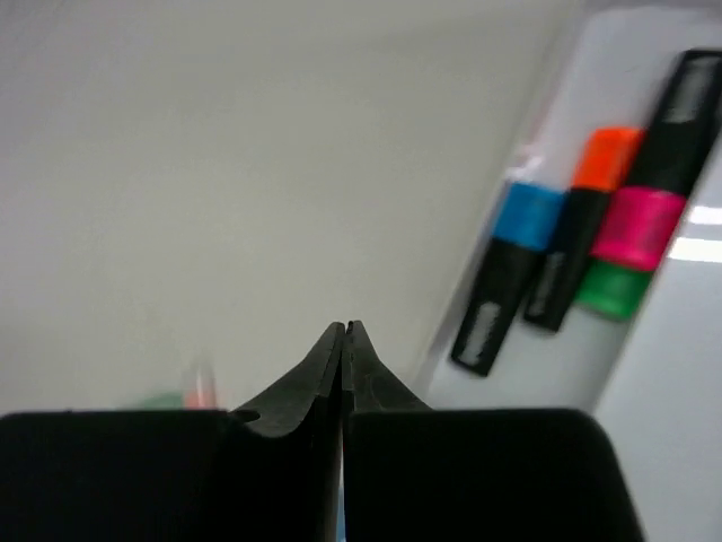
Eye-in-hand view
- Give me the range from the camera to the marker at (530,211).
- around 0.227m
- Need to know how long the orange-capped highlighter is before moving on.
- around 0.103m
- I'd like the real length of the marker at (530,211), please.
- around 0.102m
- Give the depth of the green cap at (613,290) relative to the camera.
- around 0.208m
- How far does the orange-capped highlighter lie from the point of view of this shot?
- around 0.213m
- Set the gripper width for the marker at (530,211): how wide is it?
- around 0.026m
